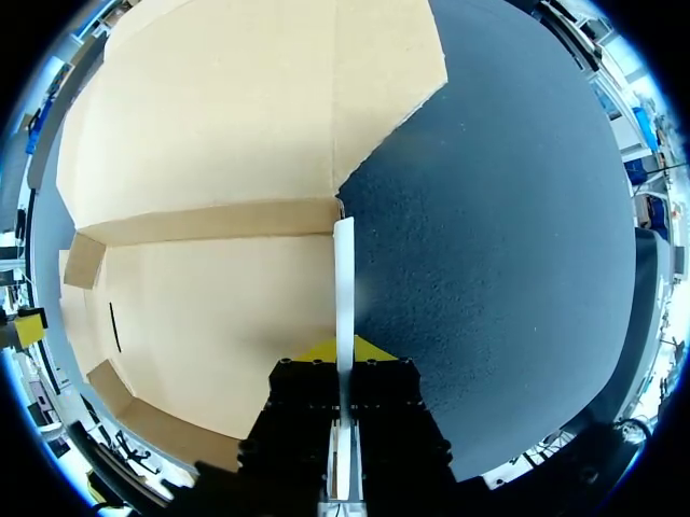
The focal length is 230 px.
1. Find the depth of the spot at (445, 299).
about 10.9cm
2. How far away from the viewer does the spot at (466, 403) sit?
about 11.1cm
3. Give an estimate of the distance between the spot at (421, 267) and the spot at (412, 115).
about 8.6cm
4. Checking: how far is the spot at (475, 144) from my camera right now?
about 10.8cm
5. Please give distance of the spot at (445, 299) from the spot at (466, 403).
about 7.8cm
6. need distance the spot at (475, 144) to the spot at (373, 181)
about 7.1cm
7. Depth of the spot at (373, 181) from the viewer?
about 10.8cm
